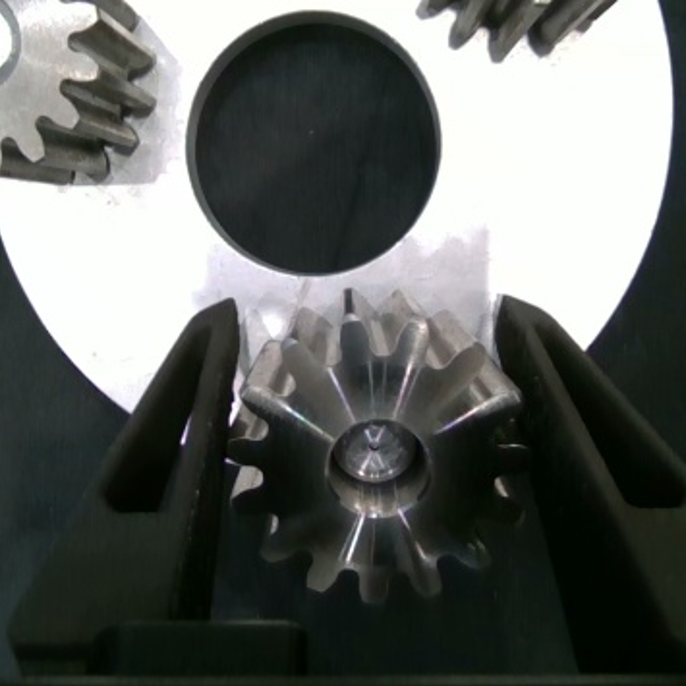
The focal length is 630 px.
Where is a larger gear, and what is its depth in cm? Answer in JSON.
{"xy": [371, 464], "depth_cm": 10.3}
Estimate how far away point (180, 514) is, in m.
0.076
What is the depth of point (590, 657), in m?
0.081
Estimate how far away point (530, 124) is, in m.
0.120
